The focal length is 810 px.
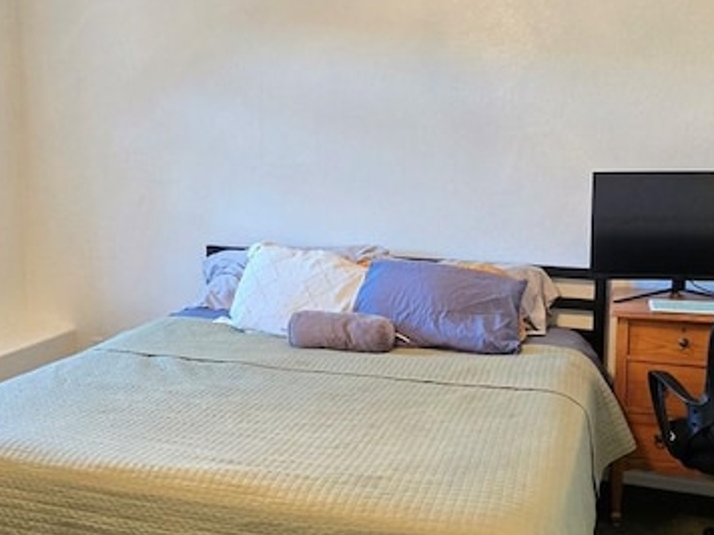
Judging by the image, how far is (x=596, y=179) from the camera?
10.1 feet

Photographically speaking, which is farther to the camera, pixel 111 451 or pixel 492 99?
pixel 492 99

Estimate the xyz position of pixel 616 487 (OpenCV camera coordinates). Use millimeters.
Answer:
(941, 798, 3041)

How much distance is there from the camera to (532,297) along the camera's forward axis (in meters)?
3.20

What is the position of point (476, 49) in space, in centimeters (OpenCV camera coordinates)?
(49, -91, 336)

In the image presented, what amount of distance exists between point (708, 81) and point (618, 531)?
1718 millimetres

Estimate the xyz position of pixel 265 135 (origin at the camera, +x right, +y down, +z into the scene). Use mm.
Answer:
(-421, -610, 3706)

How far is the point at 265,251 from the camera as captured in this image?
3.43 m

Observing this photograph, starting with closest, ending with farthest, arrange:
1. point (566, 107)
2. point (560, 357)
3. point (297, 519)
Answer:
1. point (297, 519)
2. point (560, 357)
3. point (566, 107)

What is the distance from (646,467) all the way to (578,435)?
0.87 meters

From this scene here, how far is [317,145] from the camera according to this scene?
3640 millimetres

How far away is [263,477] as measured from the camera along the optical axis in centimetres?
189

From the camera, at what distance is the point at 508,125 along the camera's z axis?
337 centimetres

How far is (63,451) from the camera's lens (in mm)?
2039

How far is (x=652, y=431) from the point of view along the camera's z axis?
9.69 feet

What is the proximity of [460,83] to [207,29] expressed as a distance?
1.21m

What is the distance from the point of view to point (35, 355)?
3.92m

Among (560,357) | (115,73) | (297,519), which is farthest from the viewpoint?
(115,73)

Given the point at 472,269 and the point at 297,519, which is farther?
the point at 472,269

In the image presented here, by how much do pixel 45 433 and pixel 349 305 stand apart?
1307 millimetres

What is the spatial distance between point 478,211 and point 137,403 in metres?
1.71

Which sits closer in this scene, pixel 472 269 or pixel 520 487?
pixel 520 487

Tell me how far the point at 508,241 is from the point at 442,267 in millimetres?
477
